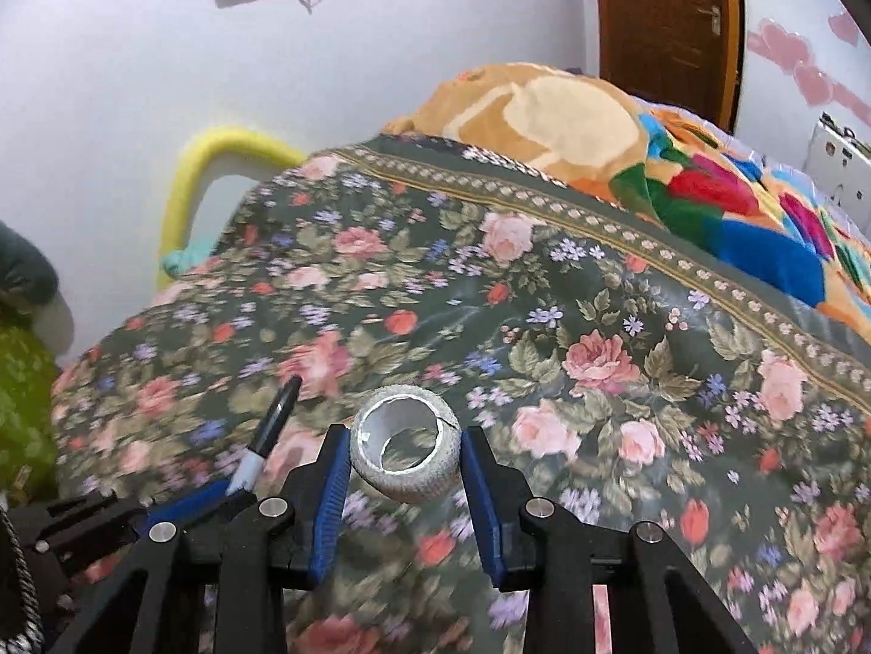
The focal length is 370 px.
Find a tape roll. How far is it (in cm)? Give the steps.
Position in the image: (396, 408)
Edges: (402, 501), (408, 385)
Size in the image = √((408 − 402)² + (501 − 385)²) = 116 px
Physical size ≈ 3.9 cm
Distance = focal length × physical size ÷ size in the image = 370 × 3.9 ÷ 116 = 12.4 cm
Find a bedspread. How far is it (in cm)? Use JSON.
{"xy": [660, 163], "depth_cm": 38.1}
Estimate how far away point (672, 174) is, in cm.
36.4
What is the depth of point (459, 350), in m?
0.285
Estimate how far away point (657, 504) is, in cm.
17.6
